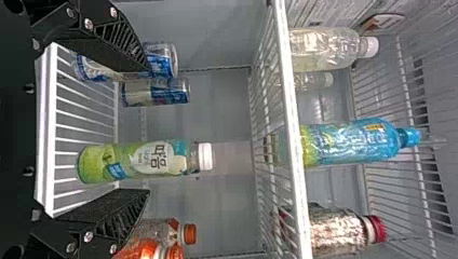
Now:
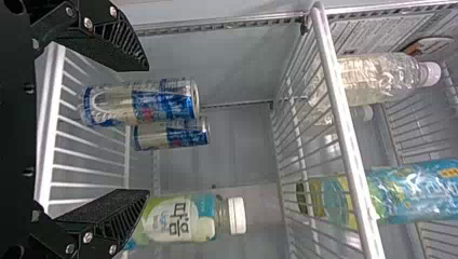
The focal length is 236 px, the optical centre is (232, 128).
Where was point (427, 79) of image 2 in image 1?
[366, 51]
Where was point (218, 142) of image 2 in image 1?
[200, 102]
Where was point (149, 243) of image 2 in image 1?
[136, 174]
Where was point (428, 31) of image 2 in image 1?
[381, 8]
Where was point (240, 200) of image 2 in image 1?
[208, 145]
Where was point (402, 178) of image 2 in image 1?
[335, 130]
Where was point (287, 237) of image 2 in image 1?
[256, 185]
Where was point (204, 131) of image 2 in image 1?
[185, 90]
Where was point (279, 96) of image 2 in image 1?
[254, 62]
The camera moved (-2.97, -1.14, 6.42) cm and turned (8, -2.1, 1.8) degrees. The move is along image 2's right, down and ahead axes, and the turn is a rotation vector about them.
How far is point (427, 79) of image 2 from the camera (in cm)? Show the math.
Same point in image 1: (366, 51)
Lens distortion: small
With the camera's turn undone = (366, 51) rotated by (-8, 2.1, -1.8) degrees = (371, 81)
Shift in x = 371 - 427 = -56 px
Pixels from centre = 371 - 232 = 139 px
Depth = (focal length · move right - pixels from centre · move ahead) / shift = (236 · (-2.97) - 139 · 6.42) / (-56) = (-700.92 - 892.38) / (-56) = -1593.3 / (-56) = 28.5 cm
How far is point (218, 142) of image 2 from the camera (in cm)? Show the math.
Same point in image 1: (200, 102)
Lens distortion: small
With the camera's turn undone = (200, 102) rotated by (-8, 2.1, -1.8) degrees = (209, 136)
Shift in x = 209 - 218 = -9 px, too small to triangulate
Depth by eye ≈ 56.4 cm
